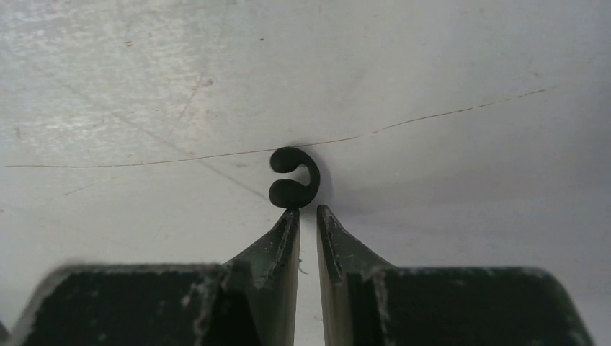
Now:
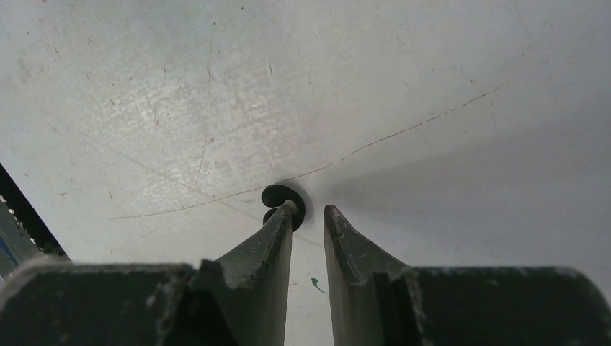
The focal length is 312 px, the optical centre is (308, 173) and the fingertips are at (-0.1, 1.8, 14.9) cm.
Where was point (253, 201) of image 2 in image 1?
[247, 166]
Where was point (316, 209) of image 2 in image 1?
[332, 184]
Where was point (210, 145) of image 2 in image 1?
[205, 88]
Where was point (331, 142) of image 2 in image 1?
[367, 111]
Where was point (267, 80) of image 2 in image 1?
[311, 21]
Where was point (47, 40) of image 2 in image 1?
out of view
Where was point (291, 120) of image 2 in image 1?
[326, 77]
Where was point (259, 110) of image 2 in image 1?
[288, 56]
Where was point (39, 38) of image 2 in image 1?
out of view
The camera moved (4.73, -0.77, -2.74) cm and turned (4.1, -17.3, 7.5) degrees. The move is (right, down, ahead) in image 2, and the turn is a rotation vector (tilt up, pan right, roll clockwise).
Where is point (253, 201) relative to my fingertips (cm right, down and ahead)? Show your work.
Same point in image 1: (247, 166)
Lens distortion: small
Corrected for the turn = (247, 166) rotated by (-4.1, 17.3, -7.5) degrees = (343, 190)
Shift in x = 343 - 253 = 90 px
Pixels from centre = 343 - 308 = 35 px
Depth = (focal length * move right - pixels from centre * move ahead) / shift = (312 * 4.73 - 35 * (-2.74)) / 90 = (1475.76 - (-95.9)) / 90 = 1571.66 / 90 = 17.5 cm
Right of the camera = (x - centre x) * depth / focal length = (253 - 308) * 17.5 / 312 = -3.1 cm
Down from the camera = (y - centre y) * depth / focal length = (201 - 173) * 17.5 / 312 = 1.6 cm
Offset = (right, down, depth) - fingertips = (-3.1, 1.6, 17.5) - (-0.1, 1.8, 14.9) = (-3.0, -0.2, 2.6) cm
Between the fingers? no
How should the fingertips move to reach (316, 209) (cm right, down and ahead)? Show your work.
Same point in image 1: (332, 184)
Lens distortion: small
Corrected for the turn = (332, 184) rotated by (-4.1, 17.3, -7.5) degrees = (435, 198)
Shift in x = 435 - 316 = 119 px
Pixels from centre = 435 - 308 = 127 px
Depth = (focal length * move right - pixels from centre * move ahead) / shift = (312 * 4.73 - 127 * (-2.74)) / 119 = (1475.76 - (-347.98)) / 119 = 1823.74 / 119 = 15.3 cm
Right of the camera = (x - centre x) * depth / focal length = (316 - 308) * 15.3 / 312 = 0.4 cm
Down from the camera = (y - centre y) * depth / focal length = (209 - 173) * 15.3 / 312 = 1.8 cm
Offset = (right, down, depth) - fingertips = (0.4, 1.8, 15.3) - (-0.1, 1.8, 14.9) = (0.5, 0.0, 0.4) cm
Between the fingers? yes
